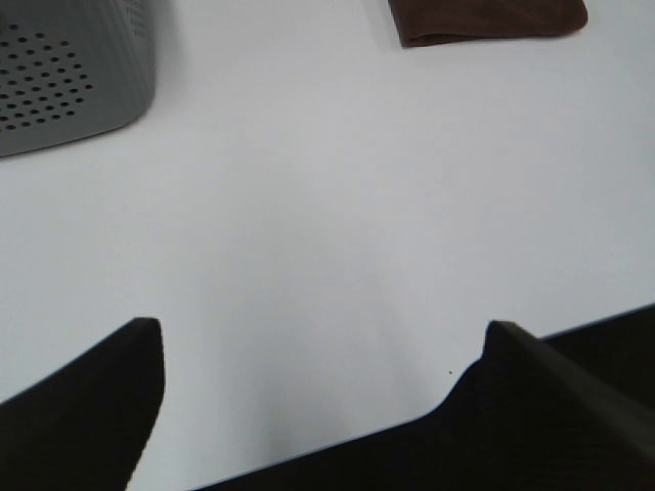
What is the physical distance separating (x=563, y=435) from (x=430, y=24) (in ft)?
1.490

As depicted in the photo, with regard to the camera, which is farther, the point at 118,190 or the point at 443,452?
the point at 118,190

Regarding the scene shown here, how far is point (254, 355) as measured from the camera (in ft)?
1.096

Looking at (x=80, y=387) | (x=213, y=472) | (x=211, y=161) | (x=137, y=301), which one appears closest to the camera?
(x=80, y=387)

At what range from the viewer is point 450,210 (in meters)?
0.392

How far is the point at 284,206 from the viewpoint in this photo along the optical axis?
0.387m

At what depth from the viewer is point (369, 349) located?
339mm

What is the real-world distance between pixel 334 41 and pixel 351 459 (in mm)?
350

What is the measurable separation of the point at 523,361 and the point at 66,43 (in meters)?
0.334

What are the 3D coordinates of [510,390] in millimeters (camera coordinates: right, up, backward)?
(39, -35, -106)

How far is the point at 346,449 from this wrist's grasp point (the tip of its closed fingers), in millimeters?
218

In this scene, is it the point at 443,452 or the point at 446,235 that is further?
the point at 446,235

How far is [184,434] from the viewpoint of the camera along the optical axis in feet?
1.019

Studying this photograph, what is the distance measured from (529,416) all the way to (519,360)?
0.035 feet

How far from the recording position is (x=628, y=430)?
0.075m

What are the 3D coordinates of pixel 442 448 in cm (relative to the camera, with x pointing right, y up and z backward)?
(7.2, -13.9, -31.3)

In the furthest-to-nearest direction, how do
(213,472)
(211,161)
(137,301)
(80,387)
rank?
(211,161), (137,301), (213,472), (80,387)

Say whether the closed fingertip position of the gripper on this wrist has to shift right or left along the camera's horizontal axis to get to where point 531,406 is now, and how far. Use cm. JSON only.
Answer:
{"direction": "right", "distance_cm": 4.0}

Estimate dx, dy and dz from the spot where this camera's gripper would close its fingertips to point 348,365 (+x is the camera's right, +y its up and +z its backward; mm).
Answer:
(15, -62, -213)

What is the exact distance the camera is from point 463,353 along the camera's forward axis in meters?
0.341

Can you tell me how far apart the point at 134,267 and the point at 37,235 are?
7.6 cm

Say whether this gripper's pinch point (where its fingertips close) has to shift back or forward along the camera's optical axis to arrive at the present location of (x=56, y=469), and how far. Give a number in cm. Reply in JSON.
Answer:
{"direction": "back", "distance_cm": 4.6}

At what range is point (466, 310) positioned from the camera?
1.165 ft

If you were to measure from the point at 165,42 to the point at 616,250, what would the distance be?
413 mm

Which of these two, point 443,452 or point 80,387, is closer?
point 80,387

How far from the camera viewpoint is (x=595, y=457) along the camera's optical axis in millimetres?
77

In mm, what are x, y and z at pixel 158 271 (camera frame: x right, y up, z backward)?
(-118, -34, -358)
